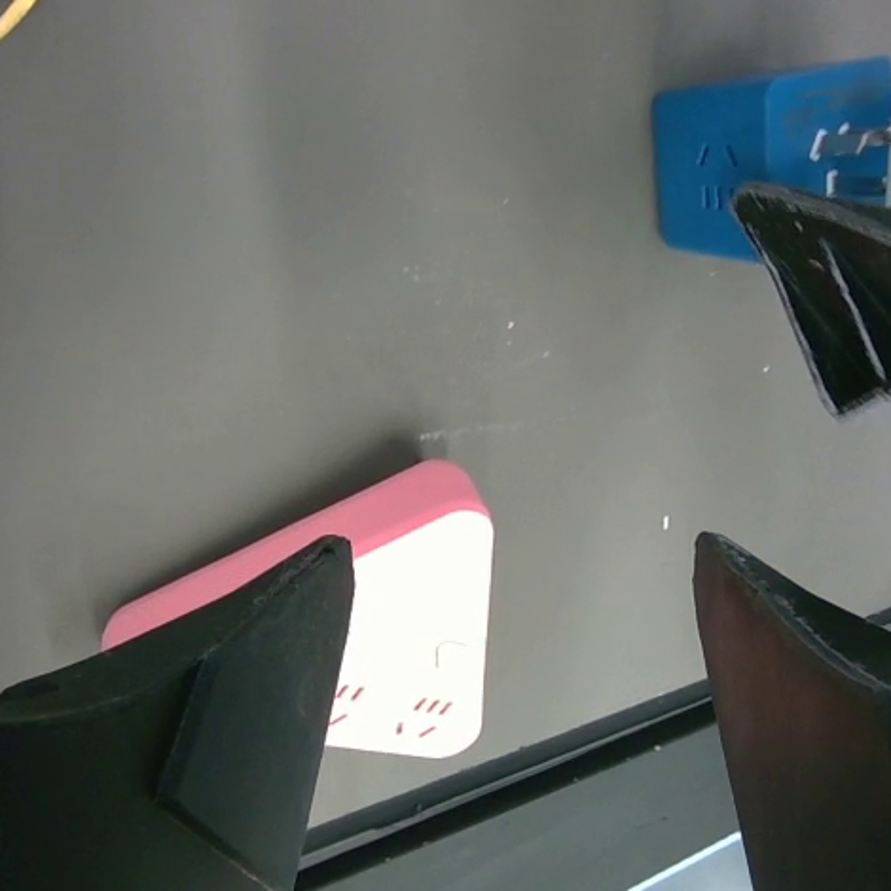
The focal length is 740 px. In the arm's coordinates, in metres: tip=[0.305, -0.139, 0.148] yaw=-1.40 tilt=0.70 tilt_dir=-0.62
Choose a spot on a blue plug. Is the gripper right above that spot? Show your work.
Blue plug: at (812, 131)
Where the gripper would land: (329, 384)
Error right in the picture ≈ 0.149 m
Error up in the picture ≈ 0.078 m
Picture right, in the arm's axes = (cos(yaw), sin(yaw)) = (cos(-1.40), sin(-1.40)) = (0.170, -0.985)
Picture up, in the arm's axes = (-sin(yaw), cos(yaw)) = (0.985, 0.170)
Move = error right × picture right + error up × picture up = 0.149 × (0.170, -0.985) + 0.078 × (0.985, 0.170) = (0.102, -0.134) m
New position = tip + move = (0.305, -0.139) + (0.102, -0.134) = (0.407, -0.273) m
Length of the move = √(0.102² + (-0.134)²) = 0.168 m
Lined up (within 0.02 m)? 0.168 ≥ 0.02, so no
